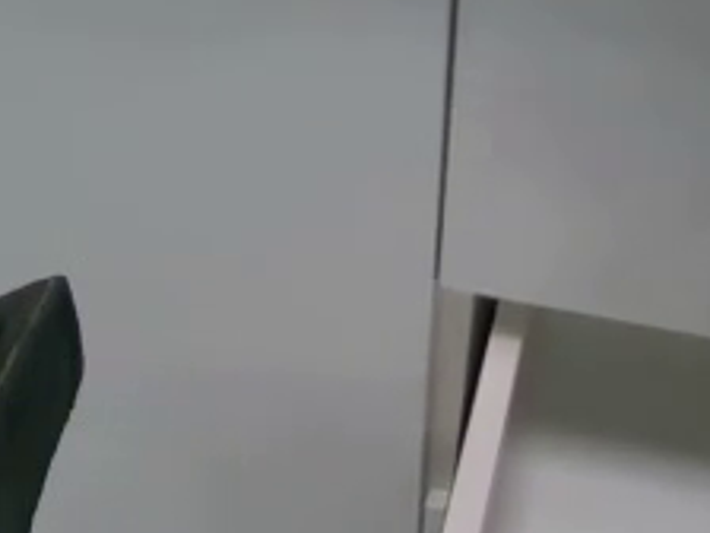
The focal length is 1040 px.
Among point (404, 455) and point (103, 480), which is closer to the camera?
point (404, 455)

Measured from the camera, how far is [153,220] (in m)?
0.55

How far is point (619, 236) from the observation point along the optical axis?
47.9cm

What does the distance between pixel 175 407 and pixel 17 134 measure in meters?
0.22

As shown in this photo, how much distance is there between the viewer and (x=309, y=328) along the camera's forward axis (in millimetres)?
582

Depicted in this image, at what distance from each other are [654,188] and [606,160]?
0.99 inches

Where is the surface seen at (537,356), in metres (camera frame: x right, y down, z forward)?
(0.124, 0.063, 0.715)

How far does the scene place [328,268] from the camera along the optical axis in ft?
1.79

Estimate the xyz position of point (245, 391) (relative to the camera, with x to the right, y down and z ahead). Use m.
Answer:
(-0.070, 0.078, 0.642)

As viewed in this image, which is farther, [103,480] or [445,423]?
[103,480]

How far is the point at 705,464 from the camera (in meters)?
0.66

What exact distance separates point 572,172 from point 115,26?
0.21 m

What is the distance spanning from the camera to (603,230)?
1.575 ft

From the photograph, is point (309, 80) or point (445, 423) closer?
point (309, 80)

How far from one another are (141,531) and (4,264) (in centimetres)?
28.9

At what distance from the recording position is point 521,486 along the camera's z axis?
64.9 centimetres

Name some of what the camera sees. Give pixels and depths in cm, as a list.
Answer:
- pulled-out white drawer (473,502): 48.7 cm

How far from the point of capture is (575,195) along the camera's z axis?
470mm
